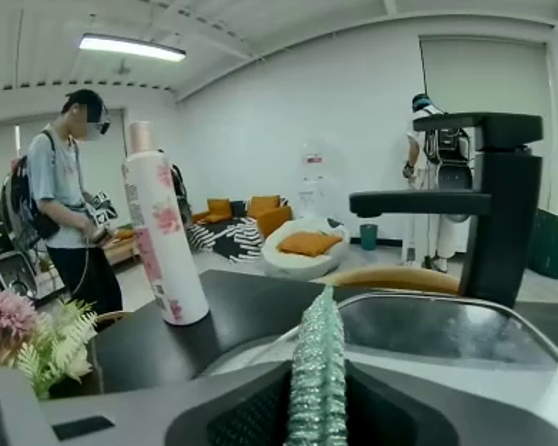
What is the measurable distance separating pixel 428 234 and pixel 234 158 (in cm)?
298.5

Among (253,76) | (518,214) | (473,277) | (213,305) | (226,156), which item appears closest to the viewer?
(518,214)

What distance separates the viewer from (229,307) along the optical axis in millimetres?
253

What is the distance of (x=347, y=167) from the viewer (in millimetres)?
2526

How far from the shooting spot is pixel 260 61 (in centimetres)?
288.1

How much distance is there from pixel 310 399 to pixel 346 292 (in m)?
0.19

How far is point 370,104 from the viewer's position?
2.22 metres

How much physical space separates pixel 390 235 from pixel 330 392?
8.756 feet

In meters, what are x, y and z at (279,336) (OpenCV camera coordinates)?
(-0.003, 0.106, 0.185)

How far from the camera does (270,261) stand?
2.03 metres

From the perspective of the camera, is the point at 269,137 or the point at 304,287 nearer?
the point at 304,287

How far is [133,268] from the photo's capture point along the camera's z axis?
124.25 inches

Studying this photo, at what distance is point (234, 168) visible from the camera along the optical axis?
353.5 centimetres

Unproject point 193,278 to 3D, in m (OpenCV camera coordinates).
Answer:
(-0.093, 0.057, 0.223)

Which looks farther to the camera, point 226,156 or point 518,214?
point 226,156

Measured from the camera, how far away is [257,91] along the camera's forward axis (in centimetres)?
301.8

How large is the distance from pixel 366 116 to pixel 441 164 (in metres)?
1.30

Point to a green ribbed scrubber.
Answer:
(318, 432)
